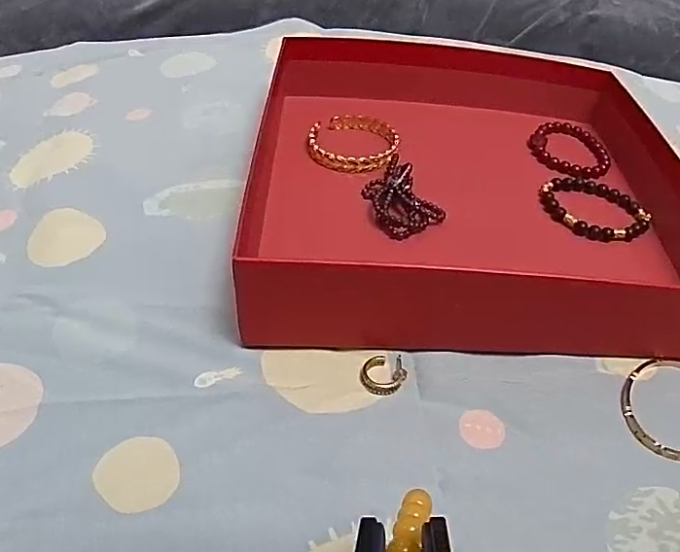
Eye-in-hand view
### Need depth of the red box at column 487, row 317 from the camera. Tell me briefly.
Roughly 9.5 in from the viewpoint.

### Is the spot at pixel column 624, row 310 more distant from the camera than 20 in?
No.

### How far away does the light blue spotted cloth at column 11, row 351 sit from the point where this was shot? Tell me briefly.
It's 9.9 in away.

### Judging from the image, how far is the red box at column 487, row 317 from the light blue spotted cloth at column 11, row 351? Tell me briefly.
It comes to 8.5 in.

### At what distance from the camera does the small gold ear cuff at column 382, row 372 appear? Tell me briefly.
I'd say 9.8 in.

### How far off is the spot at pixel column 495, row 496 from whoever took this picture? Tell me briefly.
About 8.3 in.

